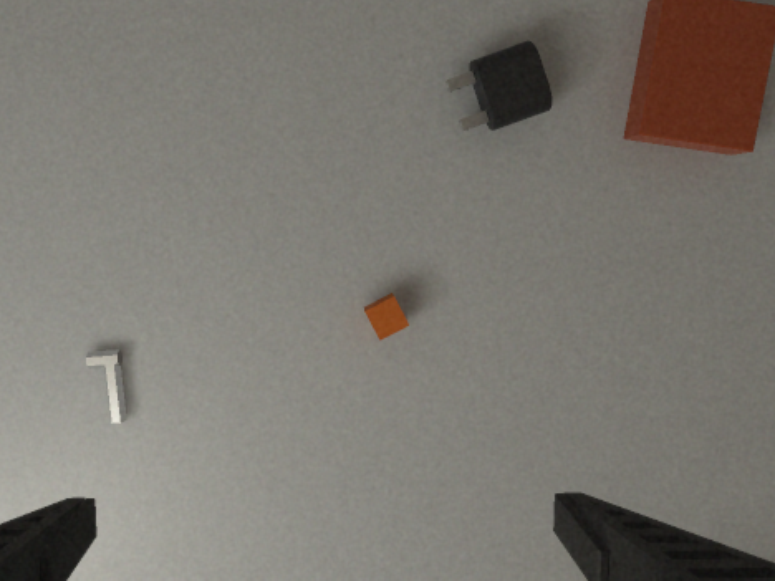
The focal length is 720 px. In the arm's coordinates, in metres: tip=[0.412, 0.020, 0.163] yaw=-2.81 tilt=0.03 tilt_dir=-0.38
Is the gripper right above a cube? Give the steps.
Cube: at (386, 316)
Where the gripper would land: (336, 333)
Error right in the picture ≈ 0.027 m
Error up in the picture ≈ 0.012 m
Picture right, in the arm's axes = (cos(yaw), sin(yaw)) = (cos(-2.81), sin(-2.81)) = (-0.946, -0.326)
Picture up, in the arm's axes = (-sin(yaw), cos(yaw)) = (0.326, -0.946)
Move = error right × picture right + error up × picture up = 0.027 × (-0.946, -0.326) + 0.012 × (0.326, -0.946) = (-0.022, -0.020) m
Target = tip + move = (0.412, 0.020) + (-0.022, -0.020) = (0.390, 0.000) m
Distance to move = √((-0.022)² + (-0.020)²) = 0.030 m
Lined up (within 0.02 m)? 0.030 ≥ 0.02, so no
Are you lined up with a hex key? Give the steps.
Hex key: at (113, 381)
Where the gripper would land: (336, 333)
Error right in the picture ≈ -0.126 m
Error up in the picture ≈ -0.024 m
Picture right, in the arm's axes = (cos(yaw), sin(yaw)) = (cos(-2.81), sin(-2.81)) = (-0.946, -0.326)
Picture up, in the arm's axes = (-sin(yaw), cos(yaw)) = (0.326, -0.946)
Move = error right × picture right + error up × picture up = -0.126 × (-0.946, -0.326) + (-0.024) × (0.326, -0.946) = (0.111, 0.064) m
Target = tip + move = (0.412, 0.020) + (0.111, 0.064) = (0.523, 0.084) m
Distance to move = √(0.111² + 0.064²) = 0.128 m
Lined up (within 0.02 m)? 0.128 ≥ 0.02, so no
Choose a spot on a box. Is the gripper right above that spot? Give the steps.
Box: at (701, 72)
Where the gripper would land: (336, 333)
Error right in the picture ≈ 0.190 m
Error up in the picture ≈ 0.140 m
Picture right, in the arm's axes = (cos(yaw), sin(yaw)) = (cos(-2.81), sin(-2.81)) = (-0.946, -0.326)
Picture up, in the arm's axes = (-sin(yaw), cos(yaw)) = (0.326, -0.946)
Move = error right × picture right + error up × picture up = 0.190 × (-0.946, -0.326) + 0.140 × (0.326, -0.946) = (-0.134, -0.194) m
Target = tip + move = (0.412, 0.020) + (-0.134, -0.194) = (0.278, -0.174) m
Distance to move = √((-0.134)² + (-0.194)²) = 0.236 m
Lined up (within 0.02 m)? 0.236 ≥ 0.02, so no
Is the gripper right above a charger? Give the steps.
Charger: at (505, 86)
Where the gripper would land: (336, 333)
Error right in the picture ≈ 0.089 m
Error up in the picture ≈ 0.132 m
Picture right, in the arm's axes = (cos(yaw), sin(yaw)) = (cos(-2.81), sin(-2.81)) = (-0.946, -0.326)
Picture up, in the arm's axes = (-sin(yaw), cos(yaw)) = (0.326, -0.946)
Move = error right × picture right + error up × picture up = 0.089 × (-0.946, -0.326) + 0.132 × (0.326, -0.946) = (-0.041, -0.154) m
Target = tip + move = (0.412, 0.020) + (-0.041, -0.154) = (0.371, -0.134) m
Distance to move = √((-0.041)² + (-0.154)²) = 0.159 m
Lined up (within 0.02 m)? 0.159 ≥ 0.02, so no
